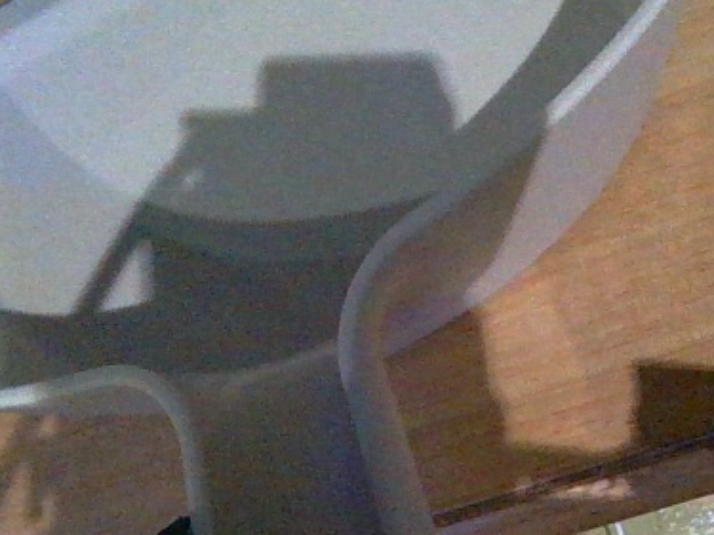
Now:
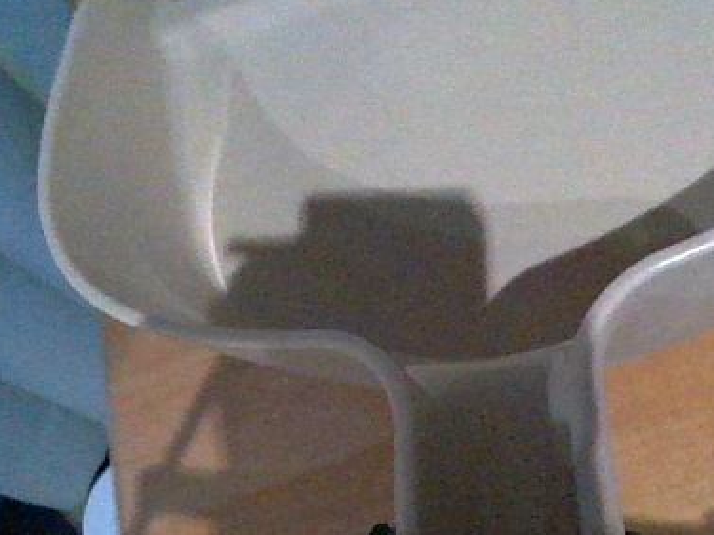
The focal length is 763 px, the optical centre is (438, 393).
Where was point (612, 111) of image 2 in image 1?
out of view
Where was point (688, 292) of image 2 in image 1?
moved
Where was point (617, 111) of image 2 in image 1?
out of view
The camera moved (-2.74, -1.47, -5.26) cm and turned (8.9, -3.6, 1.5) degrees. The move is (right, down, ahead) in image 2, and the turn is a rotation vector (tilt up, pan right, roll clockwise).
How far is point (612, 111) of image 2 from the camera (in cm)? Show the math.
Match in image 1: out of view, so can't triangulate
Depth ~ 19.4 cm
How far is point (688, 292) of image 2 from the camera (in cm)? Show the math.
Match in image 1: it moved, so can't triangulate
Depth ~ 10.4 cm
